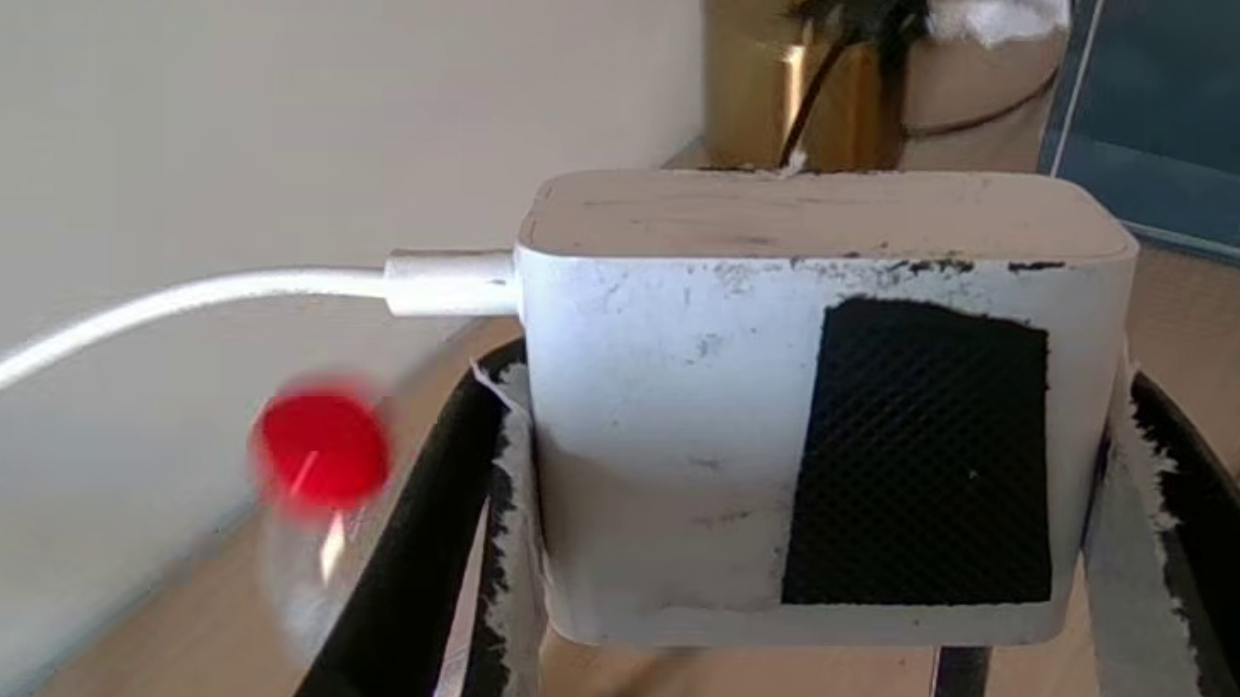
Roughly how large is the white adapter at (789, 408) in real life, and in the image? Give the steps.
Actual size: about 5.8 cm
Opposite edges: (534, 407), (1106, 410)
Size in pixels = sqrt((1106 - 534)^2 + (410 - 407)^2) = 572 px
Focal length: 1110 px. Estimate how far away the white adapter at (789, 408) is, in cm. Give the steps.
Distance = focal length * actual size / size in pixels = 1110 * 5.8 / 572 = 11.3 cm
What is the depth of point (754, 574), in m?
0.118
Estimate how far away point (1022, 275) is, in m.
0.106
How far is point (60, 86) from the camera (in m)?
0.379
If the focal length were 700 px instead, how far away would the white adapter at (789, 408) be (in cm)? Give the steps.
Distance = focal length * actual size / size in pixels = 700 * 5.8 / 572 = 7.1 cm
